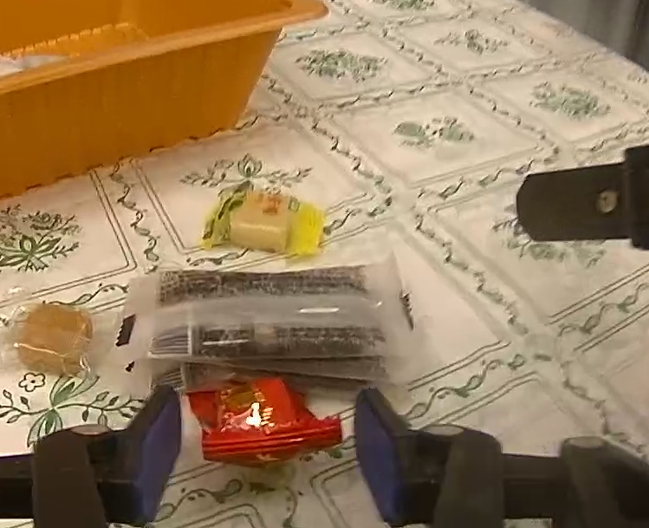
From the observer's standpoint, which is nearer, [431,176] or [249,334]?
[249,334]

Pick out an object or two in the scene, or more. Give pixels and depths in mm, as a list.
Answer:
- dark packets (270, 316): 182 mm
- red candy (260, 422): 150 mm
- tray (9, 147): 226 mm

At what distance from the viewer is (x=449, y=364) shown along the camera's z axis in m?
0.201

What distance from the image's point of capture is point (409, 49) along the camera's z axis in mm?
386

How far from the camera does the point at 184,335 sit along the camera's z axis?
0.575 feet

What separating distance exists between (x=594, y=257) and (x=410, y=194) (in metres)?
0.081

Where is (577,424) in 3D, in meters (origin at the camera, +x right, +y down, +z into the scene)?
(0.078, 0.049, 0.185)

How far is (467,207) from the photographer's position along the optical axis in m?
0.265

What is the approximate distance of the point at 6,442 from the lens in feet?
0.540

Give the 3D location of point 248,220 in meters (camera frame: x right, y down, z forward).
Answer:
(-0.027, -0.016, 0.232)

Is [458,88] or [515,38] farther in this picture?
[515,38]

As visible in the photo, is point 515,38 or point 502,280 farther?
point 515,38

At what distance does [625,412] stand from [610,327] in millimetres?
38

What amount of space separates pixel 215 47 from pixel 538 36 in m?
0.273

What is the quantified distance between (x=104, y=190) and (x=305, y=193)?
0.084 metres

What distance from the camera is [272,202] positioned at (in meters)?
0.240

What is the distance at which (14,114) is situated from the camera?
21.4cm

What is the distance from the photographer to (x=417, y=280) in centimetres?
23.0
